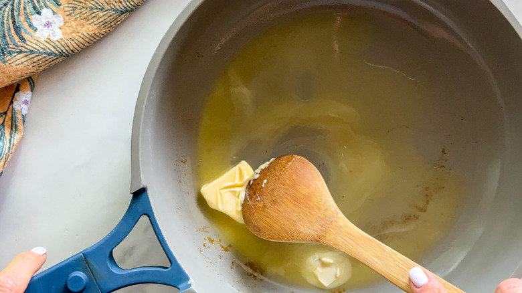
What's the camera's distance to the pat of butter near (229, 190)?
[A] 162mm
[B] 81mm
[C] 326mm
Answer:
C
